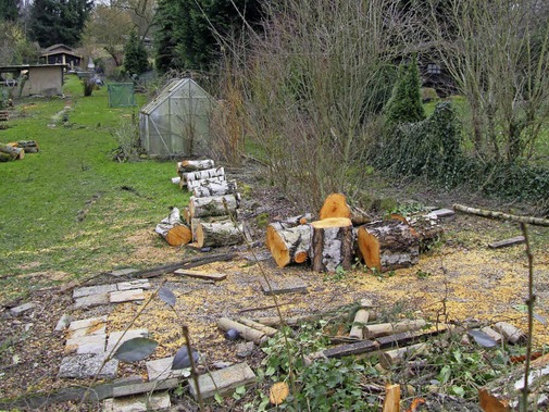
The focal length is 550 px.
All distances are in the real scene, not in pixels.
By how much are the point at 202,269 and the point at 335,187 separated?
255 centimetres

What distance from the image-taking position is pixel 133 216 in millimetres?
10241

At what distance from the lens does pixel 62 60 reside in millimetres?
47989

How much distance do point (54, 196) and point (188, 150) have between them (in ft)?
16.4

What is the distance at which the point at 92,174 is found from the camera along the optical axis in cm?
1491

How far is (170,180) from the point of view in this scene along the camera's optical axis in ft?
44.7

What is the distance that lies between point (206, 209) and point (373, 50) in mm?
3594

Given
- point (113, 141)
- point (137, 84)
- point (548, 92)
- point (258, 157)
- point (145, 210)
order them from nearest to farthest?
point (548, 92) → point (145, 210) → point (258, 157) → point (113, 141) → point (137, 84)

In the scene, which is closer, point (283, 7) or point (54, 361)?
point (54, 361)

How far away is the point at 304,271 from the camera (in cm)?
671

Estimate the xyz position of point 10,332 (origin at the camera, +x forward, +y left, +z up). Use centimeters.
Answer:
(515, 244, -116)

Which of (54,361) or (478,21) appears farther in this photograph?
(478,21)

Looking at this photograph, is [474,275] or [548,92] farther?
[548,92]

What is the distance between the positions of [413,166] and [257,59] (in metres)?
4.02

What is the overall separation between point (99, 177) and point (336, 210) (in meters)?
8.99

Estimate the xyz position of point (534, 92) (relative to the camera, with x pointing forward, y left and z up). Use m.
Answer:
(9.25, -4.39, 1.91)

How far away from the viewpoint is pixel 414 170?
11911mm

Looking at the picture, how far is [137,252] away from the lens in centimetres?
793

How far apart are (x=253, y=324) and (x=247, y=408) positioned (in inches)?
45.8

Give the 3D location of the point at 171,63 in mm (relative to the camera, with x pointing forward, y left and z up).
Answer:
(28566, 5314, 7332)

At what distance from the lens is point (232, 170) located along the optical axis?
540 inches

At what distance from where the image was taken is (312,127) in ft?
28.5

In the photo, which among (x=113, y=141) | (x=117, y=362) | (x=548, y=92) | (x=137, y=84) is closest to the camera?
(x=117, y=362)
